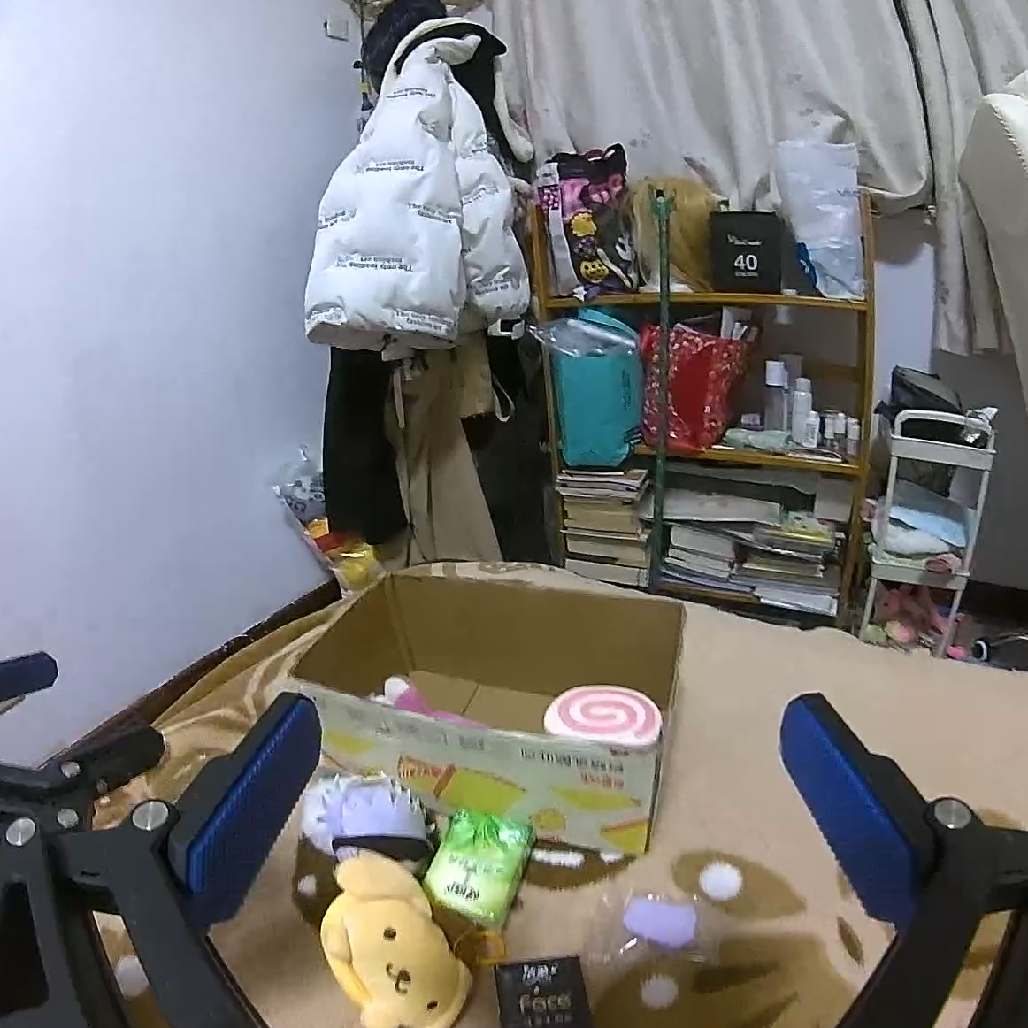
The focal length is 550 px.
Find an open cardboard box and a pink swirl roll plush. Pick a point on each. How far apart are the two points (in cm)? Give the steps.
Open cardboard box: pixel (501, 749), depth ≈ 28.6 cm
Pink swirl roll plush: pixel (602, 716), depth ≈ 35.5 cm
Offset across the image ≈ 6.3 cm
Depth offset = 35.5 − 28.6 = 6.9 cm
Distance = √(offset across the image² + depth offset²) = √(6.3² + 6.9²) = 9.3 cm
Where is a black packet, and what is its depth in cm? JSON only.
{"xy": [545, 1006], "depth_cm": 20.4}
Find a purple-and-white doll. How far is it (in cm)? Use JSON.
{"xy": [368, 816], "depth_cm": 27.8}
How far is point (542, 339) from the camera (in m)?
1.078
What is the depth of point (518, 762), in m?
0.287
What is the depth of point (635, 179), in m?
1.035
